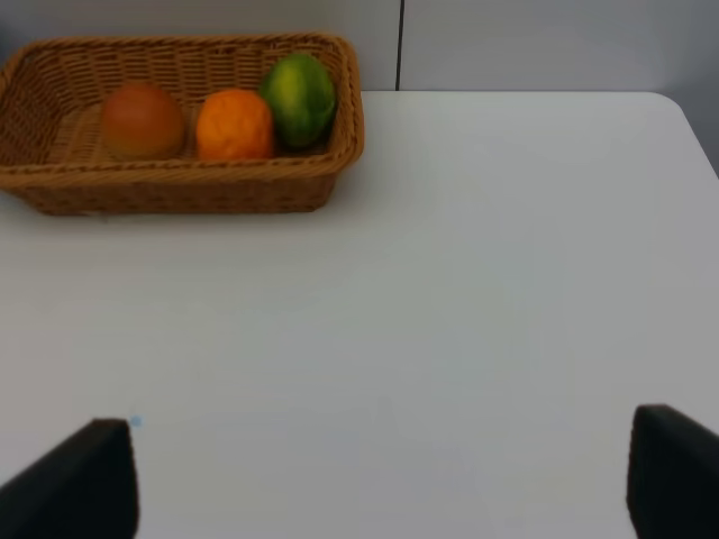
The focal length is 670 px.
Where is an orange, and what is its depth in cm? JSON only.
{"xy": [236, 117], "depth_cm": 49.5}
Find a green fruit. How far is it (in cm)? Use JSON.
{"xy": [298, 89], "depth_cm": 53.8}
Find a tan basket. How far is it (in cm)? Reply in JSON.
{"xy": [181, 188], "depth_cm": 49.8}
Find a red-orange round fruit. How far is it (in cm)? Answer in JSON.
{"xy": [140, 117], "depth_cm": 53.1}
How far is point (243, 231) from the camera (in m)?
0.53
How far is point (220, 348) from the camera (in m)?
0.46
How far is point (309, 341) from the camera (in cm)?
45.8
